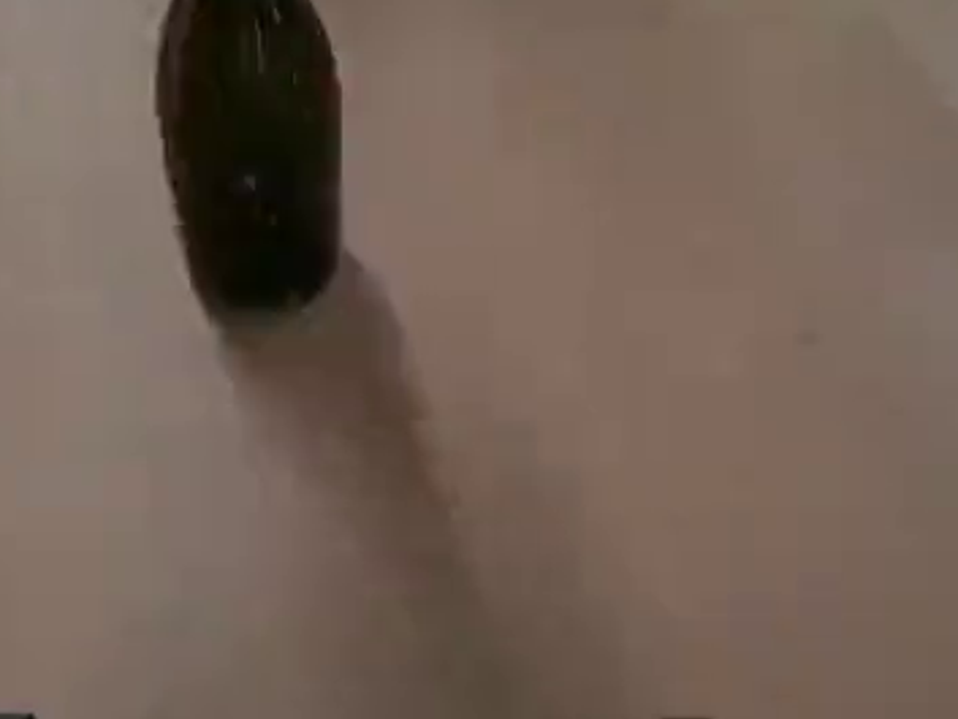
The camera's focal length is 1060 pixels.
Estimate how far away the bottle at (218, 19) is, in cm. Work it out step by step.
Actual size ≈ 6.4 cm
Edge pixels: (166, 23), (315, 14)
Apparent size = sqrt((315 - 166)^2 + (23 - 14)^2) = 149 px
Depth = focal length * actual size / apparent size = 1060 * 6.4 / 149 = 45.5 cm
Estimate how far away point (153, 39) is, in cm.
67.7
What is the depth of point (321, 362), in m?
0.558
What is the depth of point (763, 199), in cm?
63.4
